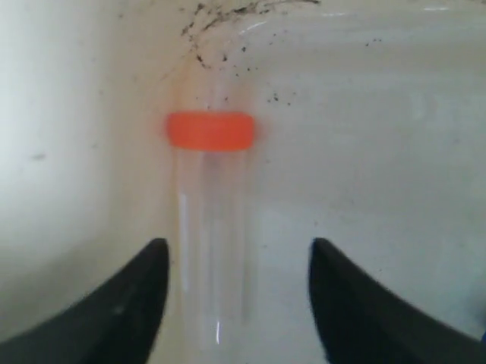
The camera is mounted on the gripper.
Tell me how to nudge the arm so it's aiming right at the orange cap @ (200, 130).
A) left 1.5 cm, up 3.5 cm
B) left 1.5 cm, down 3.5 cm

A) left 1.5 cm, up 3.5 cm

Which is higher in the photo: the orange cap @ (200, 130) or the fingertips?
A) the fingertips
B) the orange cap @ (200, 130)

B) the orange cap @ (200, 130)

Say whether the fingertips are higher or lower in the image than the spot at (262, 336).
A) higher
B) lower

A) higher

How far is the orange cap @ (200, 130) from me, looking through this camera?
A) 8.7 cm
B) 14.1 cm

B) 14.1 cm

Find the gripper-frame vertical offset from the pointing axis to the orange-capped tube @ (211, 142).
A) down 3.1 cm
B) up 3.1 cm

B) up 3.1 cm

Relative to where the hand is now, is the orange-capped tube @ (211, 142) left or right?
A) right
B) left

B) left

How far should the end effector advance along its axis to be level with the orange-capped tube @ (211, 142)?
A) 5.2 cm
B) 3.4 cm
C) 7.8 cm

B) 3.4 cm

